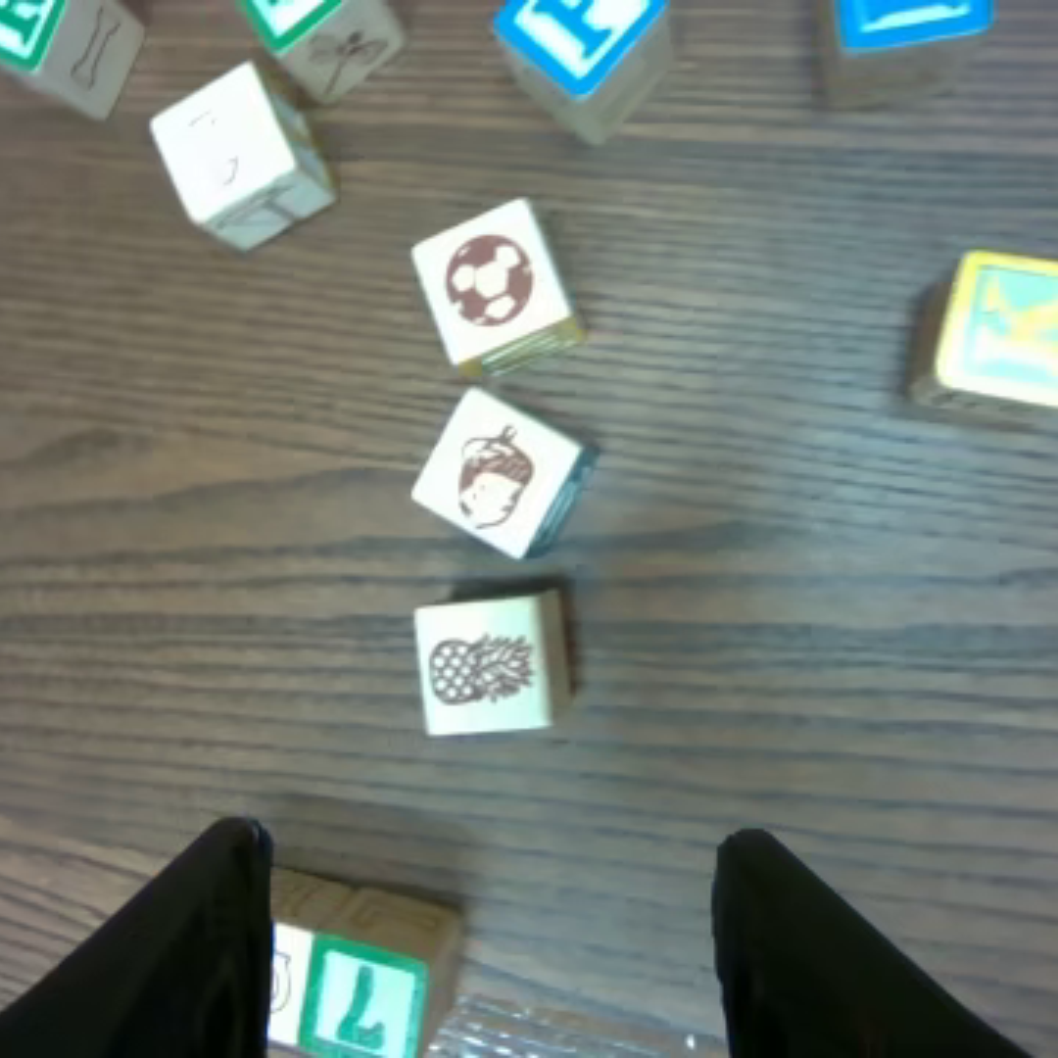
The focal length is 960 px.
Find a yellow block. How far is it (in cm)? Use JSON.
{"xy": [1027, 324], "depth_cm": 19.6}
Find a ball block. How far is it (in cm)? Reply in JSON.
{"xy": [483, 286], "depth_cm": 22.1}
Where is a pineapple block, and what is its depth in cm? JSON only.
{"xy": [489, 662], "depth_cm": 22.0}
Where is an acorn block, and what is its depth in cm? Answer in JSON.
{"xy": [504, 474], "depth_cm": 21.9}
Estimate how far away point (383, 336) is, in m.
0.26
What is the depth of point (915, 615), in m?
0.23
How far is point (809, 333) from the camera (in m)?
0.23
